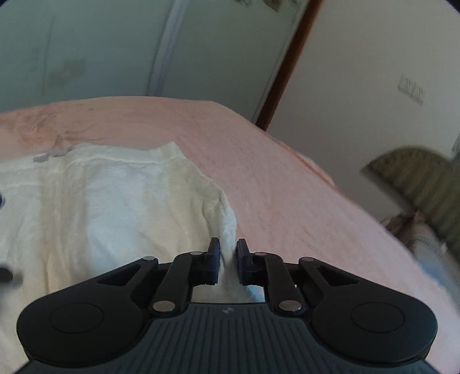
**Question:** From this vantage point, how far off is the pink bed cover at 273,172? A rough figure will do.
**Answer:** The pink bed cover at 273,172 has a depth from the camera of 37 cm.

**Question:** From this vantage point, how far off is point 114,107? A rough figure will do.
**Answer:** Point 114,107 has a depth from the camera of 37 cm.

**Question:** From this vantage point, how far off is point 103,202? A rough figure will do.
**Answer:** Point 103,202 has a depth from the camera of 16 cm.

**Question:** From this vantage point, how far off is point 277,135? A rough figure will do.
**Answer:** Point 277,135 has a depth from the camera of 146 cm.

**Question:** From this vantage point, how far off is point 222,94? A rough figure will do.
**Answer:** Point 222,94 has a depth from the camera of 111 cm.

**Question:** From this vantage point, how far off is point 144,199? A rough figure will do.
**Answer:** Point 144,199 has a depth from the camera of 17 cm.

